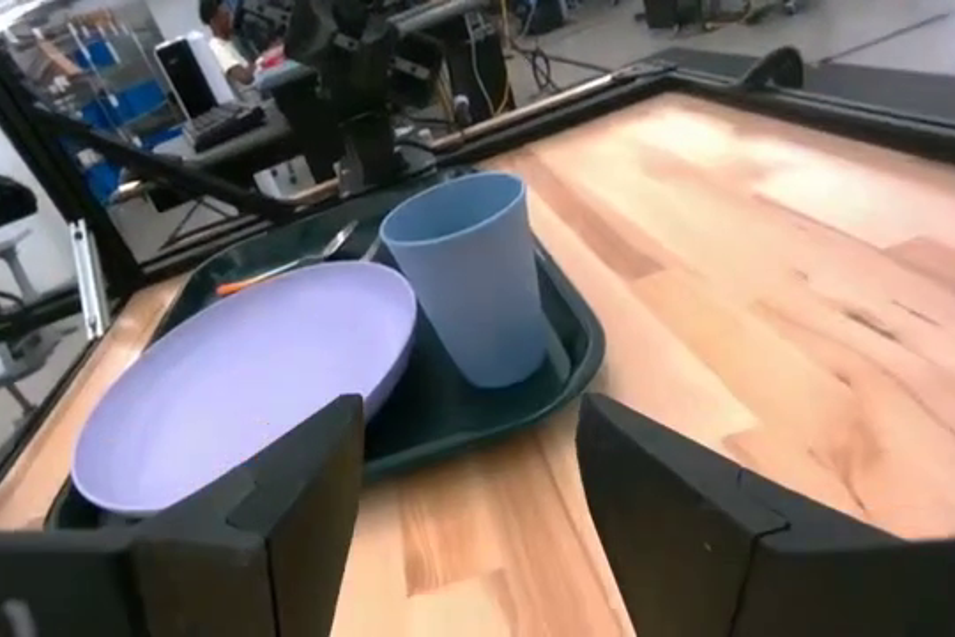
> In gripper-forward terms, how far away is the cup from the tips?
Around 181mm
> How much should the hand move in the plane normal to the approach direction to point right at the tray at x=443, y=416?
4mm to the right / 116mm down
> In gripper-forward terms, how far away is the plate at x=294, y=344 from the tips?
Around 330mm
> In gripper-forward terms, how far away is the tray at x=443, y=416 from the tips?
Around 202mm
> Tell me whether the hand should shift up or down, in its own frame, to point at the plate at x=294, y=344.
Down
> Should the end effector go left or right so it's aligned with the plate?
Left
